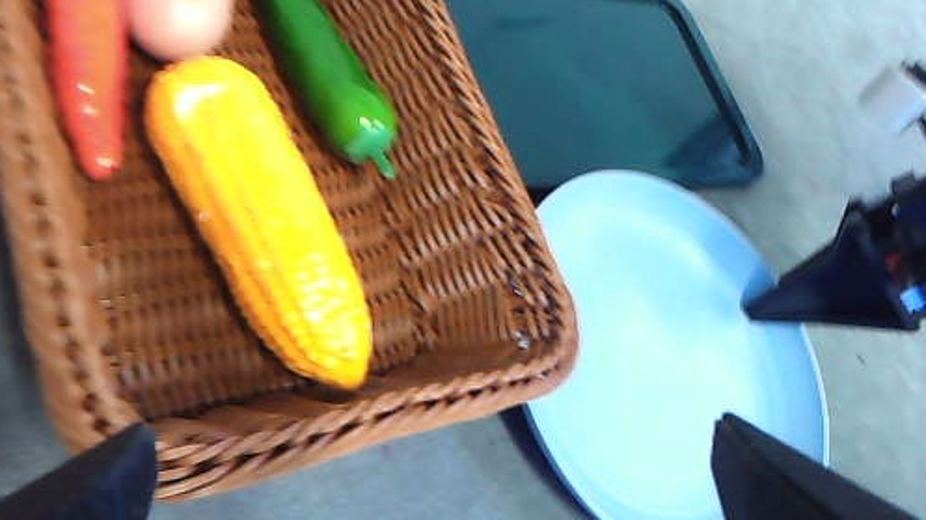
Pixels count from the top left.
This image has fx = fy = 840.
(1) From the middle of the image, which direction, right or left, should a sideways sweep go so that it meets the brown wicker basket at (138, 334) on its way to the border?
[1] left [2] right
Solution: 1
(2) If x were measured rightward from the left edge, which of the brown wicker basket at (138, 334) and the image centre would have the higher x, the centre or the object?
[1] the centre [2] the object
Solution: 1
